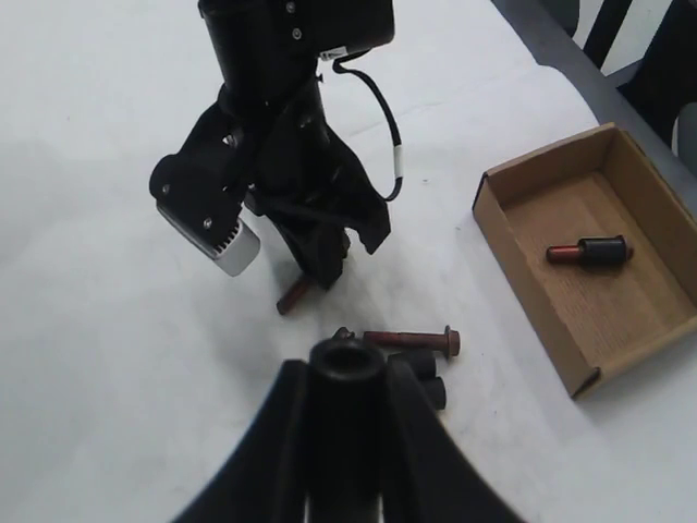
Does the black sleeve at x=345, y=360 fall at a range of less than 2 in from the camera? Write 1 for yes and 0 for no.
0
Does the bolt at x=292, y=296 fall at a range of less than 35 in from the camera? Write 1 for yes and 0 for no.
1
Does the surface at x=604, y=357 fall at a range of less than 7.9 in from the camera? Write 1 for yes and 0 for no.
0
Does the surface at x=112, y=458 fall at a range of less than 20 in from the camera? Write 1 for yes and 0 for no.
1
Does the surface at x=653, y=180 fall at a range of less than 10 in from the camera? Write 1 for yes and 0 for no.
0
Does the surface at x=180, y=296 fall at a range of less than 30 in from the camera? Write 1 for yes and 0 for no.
1
